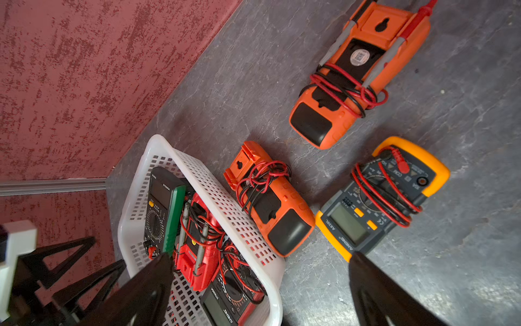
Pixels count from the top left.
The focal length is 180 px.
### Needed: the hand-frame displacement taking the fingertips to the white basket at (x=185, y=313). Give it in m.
left: 0.139 m, down: 0.311 m, forward: 0.126 m

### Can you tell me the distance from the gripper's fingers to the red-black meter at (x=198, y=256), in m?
0.270 m

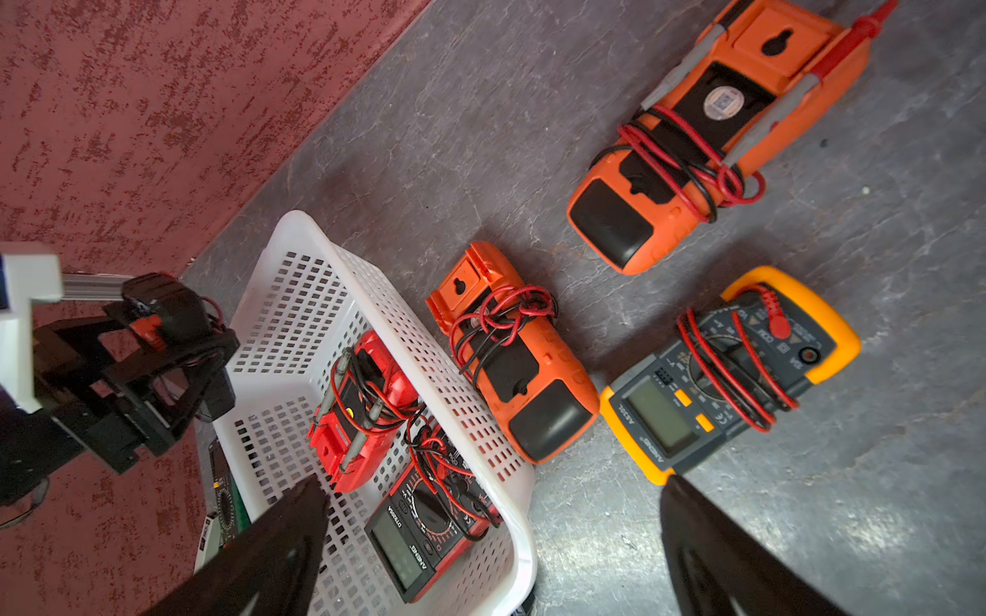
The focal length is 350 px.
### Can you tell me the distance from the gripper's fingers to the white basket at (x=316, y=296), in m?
0.367 m

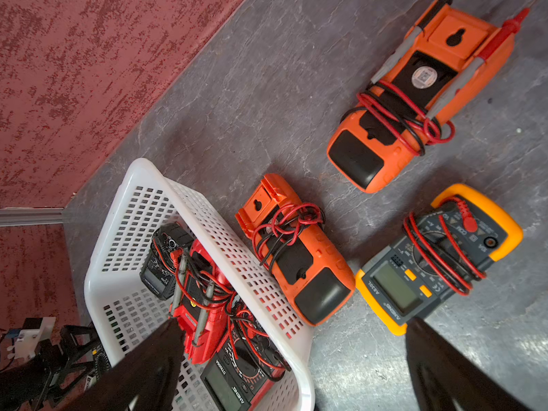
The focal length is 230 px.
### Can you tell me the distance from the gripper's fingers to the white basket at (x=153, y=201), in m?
0.349 m

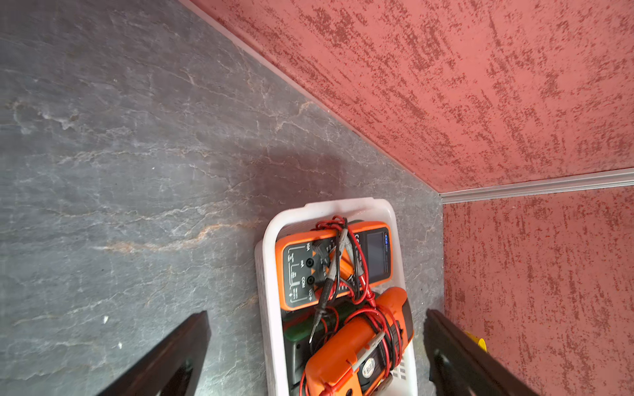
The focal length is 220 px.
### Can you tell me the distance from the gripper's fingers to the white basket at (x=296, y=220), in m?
0.164 m

